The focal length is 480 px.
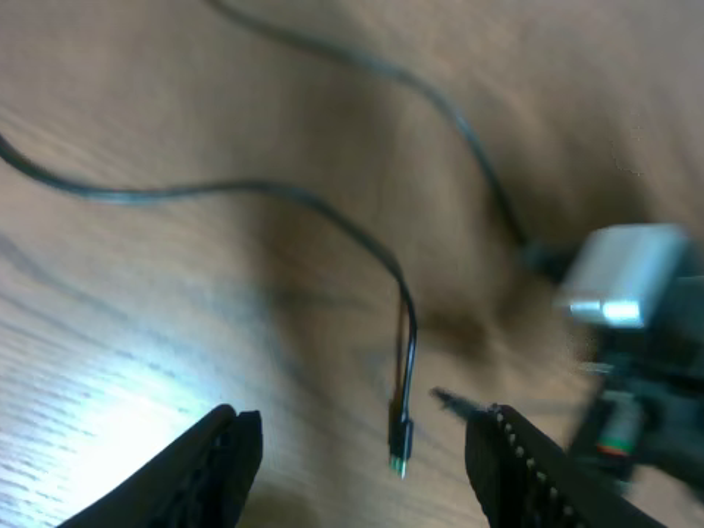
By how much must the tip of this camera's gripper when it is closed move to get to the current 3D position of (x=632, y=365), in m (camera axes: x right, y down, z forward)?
(0.100, 0.003, 0.073)

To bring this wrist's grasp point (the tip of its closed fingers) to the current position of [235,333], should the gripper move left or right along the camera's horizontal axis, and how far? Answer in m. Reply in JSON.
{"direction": "left", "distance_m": 0.075}

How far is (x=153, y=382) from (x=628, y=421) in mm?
252

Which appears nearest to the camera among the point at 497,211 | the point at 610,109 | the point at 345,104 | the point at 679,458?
the point at 679,458

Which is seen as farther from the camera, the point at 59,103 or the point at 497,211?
the point at 497,211

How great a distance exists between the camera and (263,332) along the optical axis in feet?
1.005

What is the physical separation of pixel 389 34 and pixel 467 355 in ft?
0.789

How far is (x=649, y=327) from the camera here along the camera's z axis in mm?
154

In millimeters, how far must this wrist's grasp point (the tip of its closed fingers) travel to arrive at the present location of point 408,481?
260

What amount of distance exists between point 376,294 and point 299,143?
114 mm

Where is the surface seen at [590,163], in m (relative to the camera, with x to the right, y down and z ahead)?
(0.196, -0.083, 0.386)

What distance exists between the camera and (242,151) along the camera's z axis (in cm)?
31.1

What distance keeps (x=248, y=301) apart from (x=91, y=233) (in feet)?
0.326

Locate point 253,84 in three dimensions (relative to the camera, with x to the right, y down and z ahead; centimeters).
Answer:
(-6.5, -11.9, 31.6)

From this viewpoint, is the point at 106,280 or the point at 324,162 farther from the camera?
the point at 324,162

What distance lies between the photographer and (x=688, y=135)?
0.417 metres

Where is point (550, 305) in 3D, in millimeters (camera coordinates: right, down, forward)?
(155, 33, 366)

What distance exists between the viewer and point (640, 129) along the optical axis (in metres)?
0.403

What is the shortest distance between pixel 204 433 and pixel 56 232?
25.0 cm

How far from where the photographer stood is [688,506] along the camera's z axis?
38.7 cm

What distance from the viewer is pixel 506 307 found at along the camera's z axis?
1.163 ft

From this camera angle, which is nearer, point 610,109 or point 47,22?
point 47,22

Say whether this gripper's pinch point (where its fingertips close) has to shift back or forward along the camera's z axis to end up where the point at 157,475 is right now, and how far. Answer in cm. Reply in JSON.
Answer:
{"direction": "back", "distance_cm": 2.8}

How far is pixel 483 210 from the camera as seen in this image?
1.167 feet

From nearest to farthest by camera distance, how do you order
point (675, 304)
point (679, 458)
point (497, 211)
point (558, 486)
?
point (558, 486)
point (675, 304)
point (679, 458)
point (497, 211)

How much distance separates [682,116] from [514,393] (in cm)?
29.8

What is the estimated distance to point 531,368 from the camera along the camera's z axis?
356 mm
